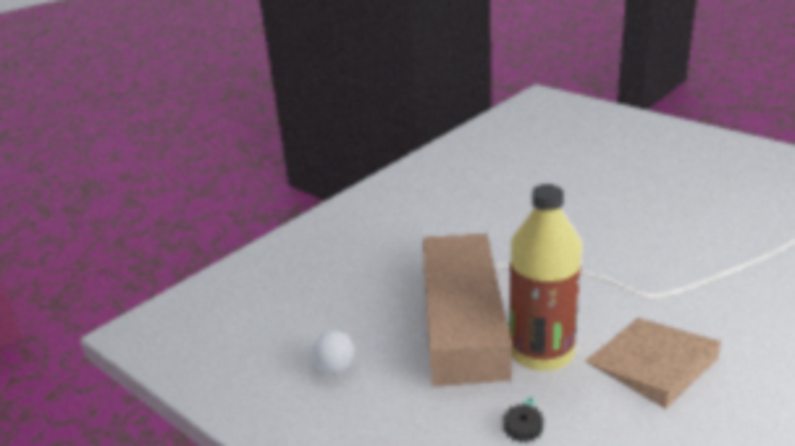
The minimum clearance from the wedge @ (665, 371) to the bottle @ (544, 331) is 1.1 centimetres.
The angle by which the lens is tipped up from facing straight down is 59 degrees.
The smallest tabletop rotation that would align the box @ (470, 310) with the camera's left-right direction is 89 degrees.
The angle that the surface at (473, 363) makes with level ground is 90 degrees.
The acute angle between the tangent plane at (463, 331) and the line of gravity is 90 degrees.
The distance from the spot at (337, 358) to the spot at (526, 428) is 19.8 centimetres.
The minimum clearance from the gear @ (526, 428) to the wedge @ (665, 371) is 9.1 centimetres.
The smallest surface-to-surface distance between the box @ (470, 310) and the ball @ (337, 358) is 7.6 centimetres.
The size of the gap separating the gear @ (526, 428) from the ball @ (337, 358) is 16.5 centimetres.
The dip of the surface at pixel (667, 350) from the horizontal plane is 14 degrees.
